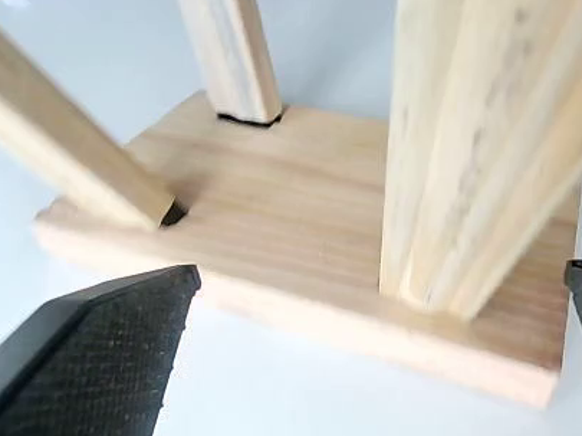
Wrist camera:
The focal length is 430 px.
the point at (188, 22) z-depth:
24.1 cm
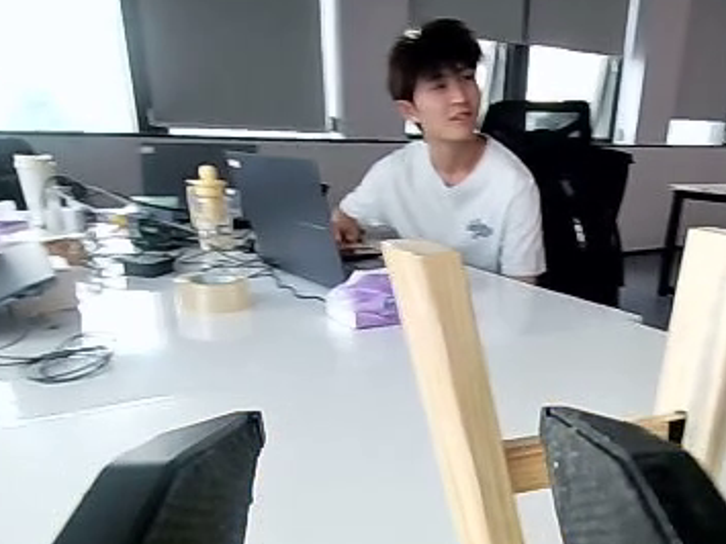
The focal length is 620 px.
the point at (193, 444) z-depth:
7.7 cm
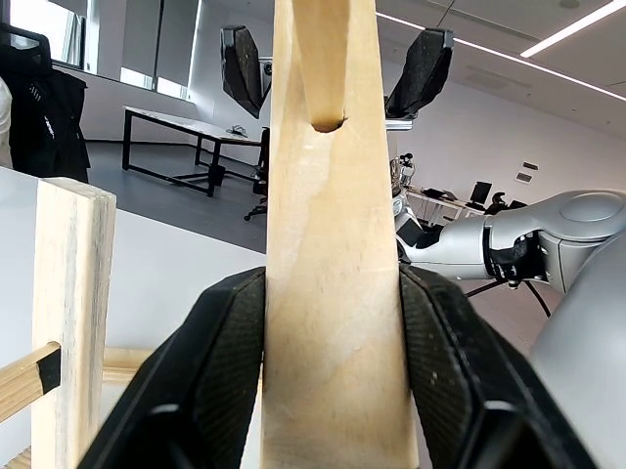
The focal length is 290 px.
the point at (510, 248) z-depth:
30.7 cm
